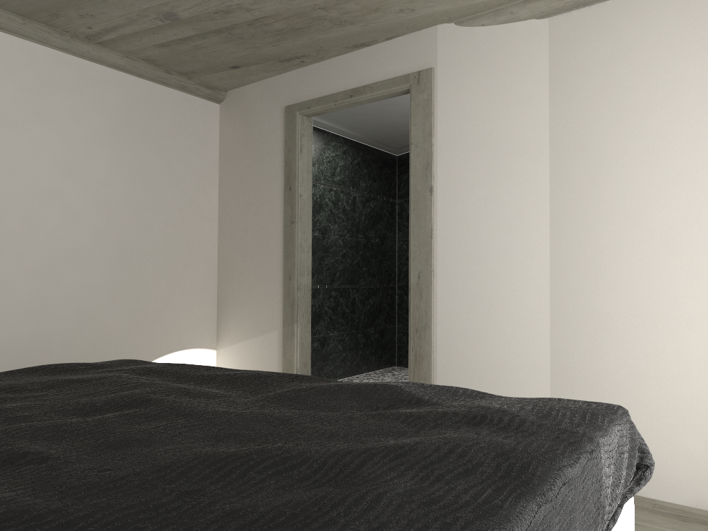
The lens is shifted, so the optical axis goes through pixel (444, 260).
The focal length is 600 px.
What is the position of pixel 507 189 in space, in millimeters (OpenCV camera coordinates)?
(384, -436, 3663)

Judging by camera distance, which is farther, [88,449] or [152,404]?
[152,404]

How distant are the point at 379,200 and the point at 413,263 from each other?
12.6ft

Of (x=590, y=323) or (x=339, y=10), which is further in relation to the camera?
(x=339, y=10)

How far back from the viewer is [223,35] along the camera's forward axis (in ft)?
13.4

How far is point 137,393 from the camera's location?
176cm

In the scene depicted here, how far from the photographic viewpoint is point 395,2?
3597 millimetres

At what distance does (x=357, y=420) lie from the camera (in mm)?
1517

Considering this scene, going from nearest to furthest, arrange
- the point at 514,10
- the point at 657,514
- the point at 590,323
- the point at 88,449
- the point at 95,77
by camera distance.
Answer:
1. the point at 88,449
2. the point at 657,514
3. the point at 590,323
4. the point at 514,10
5. the point at 95,77

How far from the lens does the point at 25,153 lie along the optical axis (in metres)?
3.91

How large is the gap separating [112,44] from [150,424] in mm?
3783

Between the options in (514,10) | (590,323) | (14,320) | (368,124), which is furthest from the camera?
(368,124)

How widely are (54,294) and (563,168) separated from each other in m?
3.45

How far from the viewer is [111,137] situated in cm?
445

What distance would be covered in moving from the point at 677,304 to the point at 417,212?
1710 millimetres

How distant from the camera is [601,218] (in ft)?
11.0

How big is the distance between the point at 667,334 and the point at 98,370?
2615 mm

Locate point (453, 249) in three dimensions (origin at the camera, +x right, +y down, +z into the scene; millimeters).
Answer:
(54, -74, 3817)

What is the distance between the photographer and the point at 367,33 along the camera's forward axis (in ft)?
13.3

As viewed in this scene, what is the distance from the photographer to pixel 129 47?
14.1 ft

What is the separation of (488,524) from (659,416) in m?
2.53

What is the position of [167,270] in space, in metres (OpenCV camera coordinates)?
(-2.23, 0.08, 4.86)

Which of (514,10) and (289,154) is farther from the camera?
(289,154)
